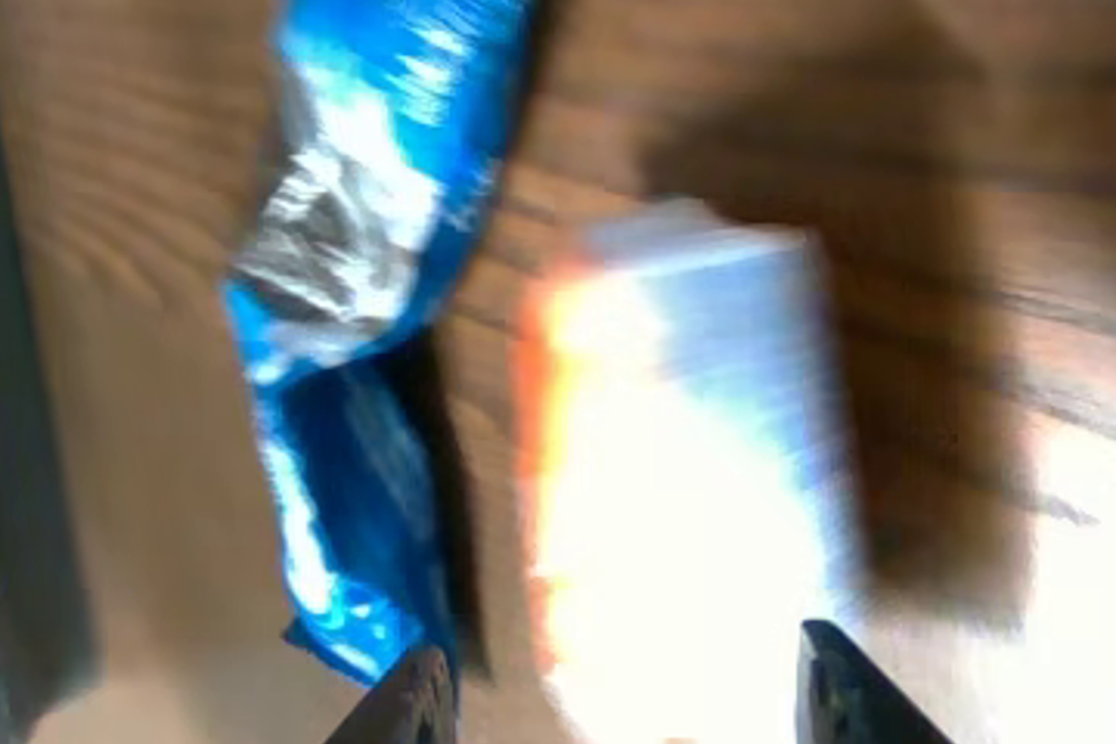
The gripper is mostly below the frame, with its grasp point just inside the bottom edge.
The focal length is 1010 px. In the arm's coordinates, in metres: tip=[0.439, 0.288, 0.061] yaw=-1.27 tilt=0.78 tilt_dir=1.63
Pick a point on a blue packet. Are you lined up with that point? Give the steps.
Blue packet: pixel (401, 32)
Spot straight below the gripper: (797, 592)
Offset right in the picture ≈ -0.075 m
Offset up in the picture ≈ 0.065 m
Picture right, in the arm's axes = (cos(yaw), sin(yaw)) = (cos(-1.27), sin(-1.27)) = (0.296, -0.955)
Picture up, in the arm's axes = (-sin(yaw), cos(yaw)) = (0.955, 0.296)
Move = offset right × picture right + offset up × picture up = -0.075 × (0.296, -0.955) + 0.065 × (0.955, 0.296) = (0.040, 0.091) m
New position = tip + move = (0.439, 0.288) + (0.040, 0.091) = (0.479, 0.379) m
Length of the move = √(0.040² + 0.091²) = 0.099 m
Lined up (within 0.02 m)? 0.099 ≥ 0.02, so no
